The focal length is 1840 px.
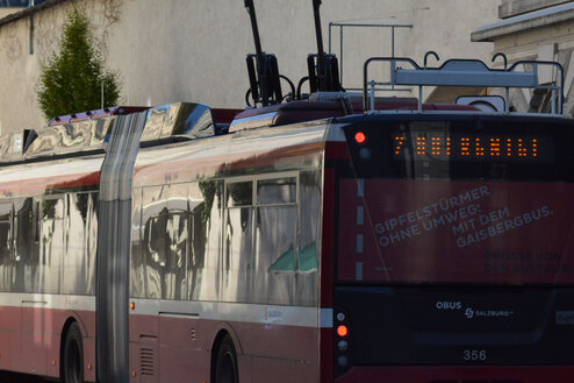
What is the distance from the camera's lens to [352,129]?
15093 mm

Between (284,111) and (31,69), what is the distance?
102 feet

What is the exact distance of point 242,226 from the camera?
16.9 meters

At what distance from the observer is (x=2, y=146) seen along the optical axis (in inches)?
1008

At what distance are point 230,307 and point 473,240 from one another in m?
2.80

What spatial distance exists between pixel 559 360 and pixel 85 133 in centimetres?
849

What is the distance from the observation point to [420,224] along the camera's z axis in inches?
597

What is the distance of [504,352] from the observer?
49.9ft

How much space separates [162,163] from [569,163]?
5.30 meters

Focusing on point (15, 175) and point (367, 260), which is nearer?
point (367, 260)

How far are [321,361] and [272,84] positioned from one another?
13722mm

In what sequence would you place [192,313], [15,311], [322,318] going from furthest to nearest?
[15,311]
[192,313]
[322,318]

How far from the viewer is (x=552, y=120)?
15.6 m

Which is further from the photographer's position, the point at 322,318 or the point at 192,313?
the point at 192,313

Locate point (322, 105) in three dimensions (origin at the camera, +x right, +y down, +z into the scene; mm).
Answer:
(315, -764, 16280)

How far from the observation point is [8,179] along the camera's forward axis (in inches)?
969

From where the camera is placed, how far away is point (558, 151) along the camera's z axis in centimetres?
1553

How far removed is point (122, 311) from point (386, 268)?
18.9ft

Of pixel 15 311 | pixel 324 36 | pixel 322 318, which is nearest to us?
pixel 322 318

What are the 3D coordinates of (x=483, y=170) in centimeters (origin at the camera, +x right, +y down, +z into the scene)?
(164, -17, 1532)

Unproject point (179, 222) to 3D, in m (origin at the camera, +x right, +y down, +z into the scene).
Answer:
(-1.08, 0.32, 18.54)

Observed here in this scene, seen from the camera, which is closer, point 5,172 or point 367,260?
point 367,260

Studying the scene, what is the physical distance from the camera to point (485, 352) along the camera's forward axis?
15157 millimetres
